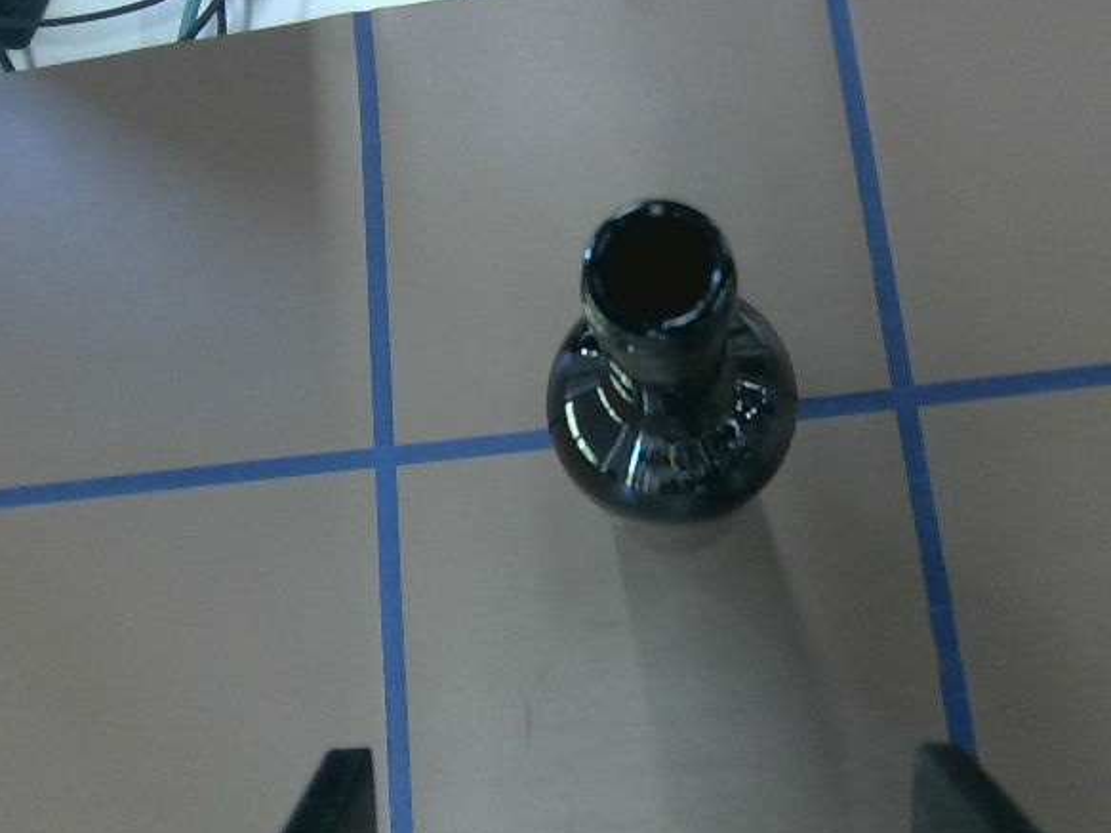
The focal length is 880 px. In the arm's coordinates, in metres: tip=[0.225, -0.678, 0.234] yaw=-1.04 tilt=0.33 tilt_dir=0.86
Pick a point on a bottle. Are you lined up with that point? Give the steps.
Bottle: at (671, 389)
Spot straight below the gripper: (658, 687)
Offset right in the image ≈ 0.009 m
Offset up in the image ≈ 0.076 m
Image right, in the arm's axes = (cos(yaw), sin(yaw)) = (cos(-1.04), sin(-1.04)) = (0.506, -0.862)
Image up, in the arm's axes = (-sin(yaw), cos(yaw)) = (0.862, 0.506)
Move = offset right × image right + offset up × image up = 0.009 × (0.506, -0.862) + 0.076 × (0.862, 0.506) = (0.070, 0.031) m
Goal = tip + move = (0.225, -0.678) + (0.070, 0.031) = (0.295, -0.647) m
Length of the move = √(0.070² + 0.031²) = 0.077 m
Lined up (within 0.02 m)? 0.077 ≥ 0.02, so no
